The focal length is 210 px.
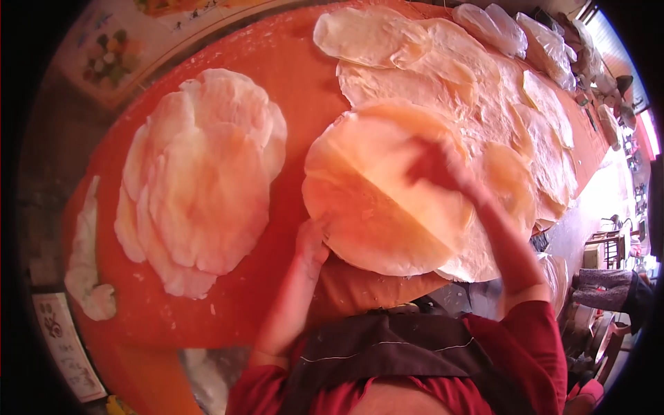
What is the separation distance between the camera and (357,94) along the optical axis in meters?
0.454

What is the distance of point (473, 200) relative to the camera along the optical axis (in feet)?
0.811

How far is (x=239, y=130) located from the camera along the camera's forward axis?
41.5 centimetres

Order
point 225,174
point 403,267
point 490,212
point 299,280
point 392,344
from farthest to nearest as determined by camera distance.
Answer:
point 225,174 → point 403,267 → point 299,280 → point 490,212 → point 392,344

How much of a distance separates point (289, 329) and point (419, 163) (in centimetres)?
33.5

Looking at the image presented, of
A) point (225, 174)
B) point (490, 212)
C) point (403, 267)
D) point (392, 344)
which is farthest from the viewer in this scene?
point (225, 174)

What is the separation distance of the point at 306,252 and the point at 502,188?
457mm

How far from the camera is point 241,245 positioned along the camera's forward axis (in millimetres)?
403

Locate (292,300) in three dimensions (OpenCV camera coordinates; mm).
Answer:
(-78, 153, 320)

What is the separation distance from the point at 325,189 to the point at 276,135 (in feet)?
0.535

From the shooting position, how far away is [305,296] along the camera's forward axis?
0.331 meters

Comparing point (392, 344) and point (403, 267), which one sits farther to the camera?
point (403, 267)

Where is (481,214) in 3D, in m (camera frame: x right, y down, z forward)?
(0.200, 0.010, 0.254)

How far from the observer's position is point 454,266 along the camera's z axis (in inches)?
15.48

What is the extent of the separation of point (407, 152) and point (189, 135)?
20.45 inches

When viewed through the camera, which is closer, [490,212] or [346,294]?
[490,212]

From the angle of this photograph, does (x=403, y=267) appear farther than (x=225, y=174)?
No

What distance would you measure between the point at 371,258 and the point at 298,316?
164 millimetres

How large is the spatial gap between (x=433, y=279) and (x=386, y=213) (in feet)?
0.594

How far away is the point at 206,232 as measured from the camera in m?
0.396

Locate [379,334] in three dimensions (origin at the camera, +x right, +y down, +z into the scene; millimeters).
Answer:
(50, 163, 238)

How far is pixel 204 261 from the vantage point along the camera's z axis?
39.8 centimetres

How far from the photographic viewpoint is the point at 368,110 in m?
0.439
